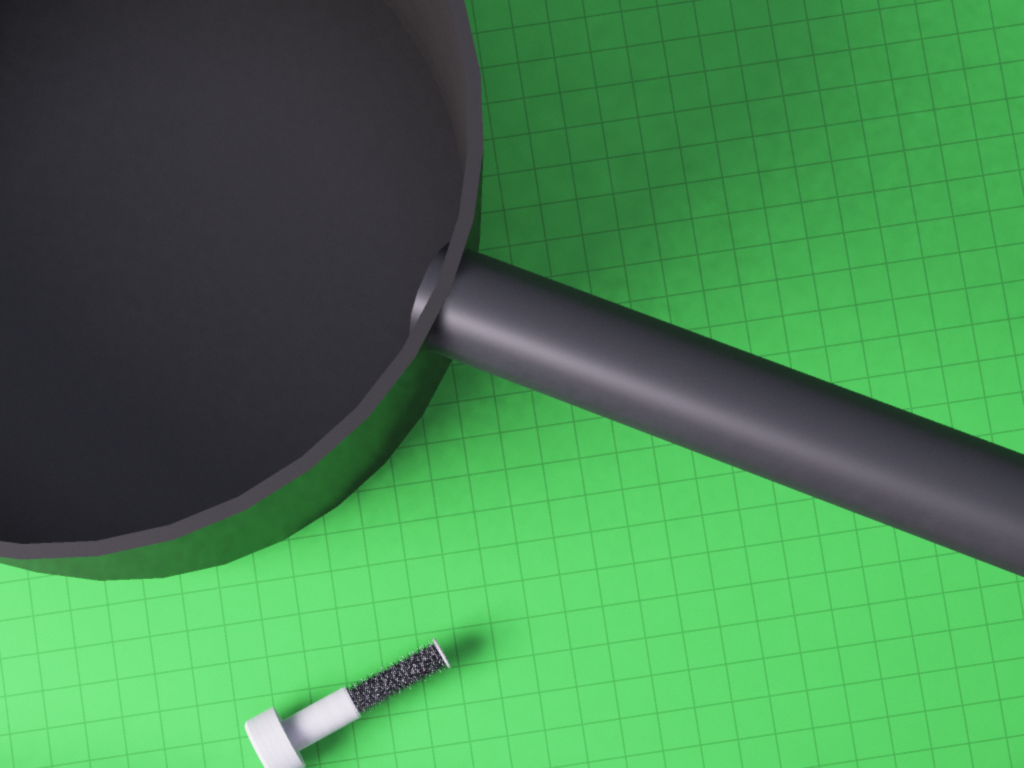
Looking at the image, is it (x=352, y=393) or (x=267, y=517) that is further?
(x=352, y=393)

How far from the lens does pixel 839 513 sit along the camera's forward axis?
622 millimetres

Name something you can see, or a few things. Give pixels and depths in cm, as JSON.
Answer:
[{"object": "bolt", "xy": [335, 709], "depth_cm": 60.5}]

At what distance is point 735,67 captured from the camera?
637mm

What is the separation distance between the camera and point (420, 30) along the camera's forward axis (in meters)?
0.615

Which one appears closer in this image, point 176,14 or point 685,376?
point 685,376

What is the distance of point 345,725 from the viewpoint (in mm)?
608

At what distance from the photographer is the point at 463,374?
627 mm

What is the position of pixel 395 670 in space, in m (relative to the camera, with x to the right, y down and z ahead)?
(-0.026, 0.063, 0.607)

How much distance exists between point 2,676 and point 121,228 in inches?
4.14

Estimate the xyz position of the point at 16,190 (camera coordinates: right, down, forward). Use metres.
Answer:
(-0.114, -0.044, 0.630)

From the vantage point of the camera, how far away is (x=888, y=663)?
2.025 ft

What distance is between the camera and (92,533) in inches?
24.36

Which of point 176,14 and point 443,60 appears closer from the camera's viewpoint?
point 443,60

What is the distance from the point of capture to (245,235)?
0.628 m

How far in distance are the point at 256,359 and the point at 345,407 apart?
0.076ft

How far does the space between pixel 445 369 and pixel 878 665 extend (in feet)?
0.388

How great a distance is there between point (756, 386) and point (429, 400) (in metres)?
0.122
